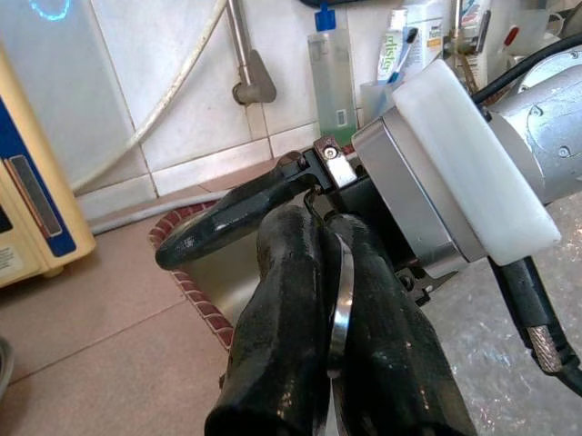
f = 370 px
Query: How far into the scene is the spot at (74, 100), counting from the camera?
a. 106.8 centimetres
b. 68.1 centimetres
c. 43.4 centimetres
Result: c
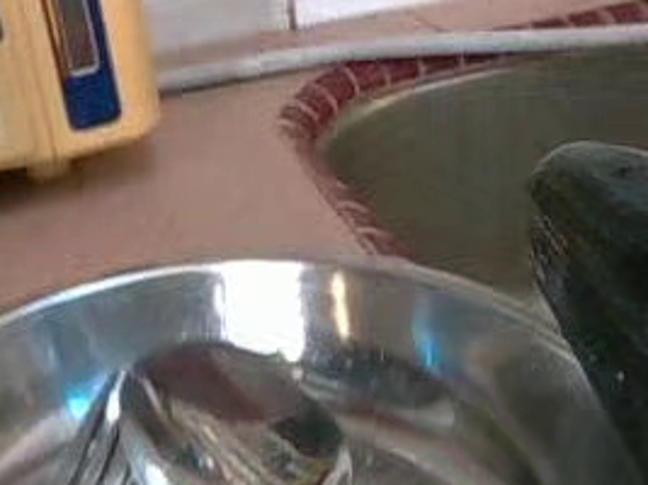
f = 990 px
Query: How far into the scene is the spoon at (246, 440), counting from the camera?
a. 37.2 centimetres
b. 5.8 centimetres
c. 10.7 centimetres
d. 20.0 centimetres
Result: d
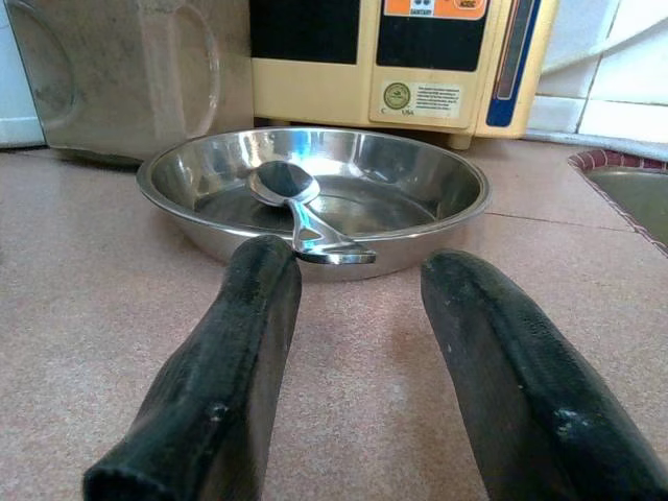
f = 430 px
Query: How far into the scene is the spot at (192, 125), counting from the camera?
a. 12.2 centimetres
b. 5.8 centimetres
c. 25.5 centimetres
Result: c
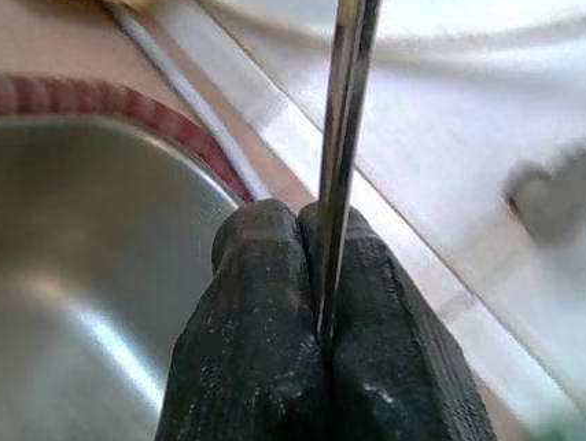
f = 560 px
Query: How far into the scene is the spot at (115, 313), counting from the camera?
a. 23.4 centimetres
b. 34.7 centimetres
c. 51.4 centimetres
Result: b
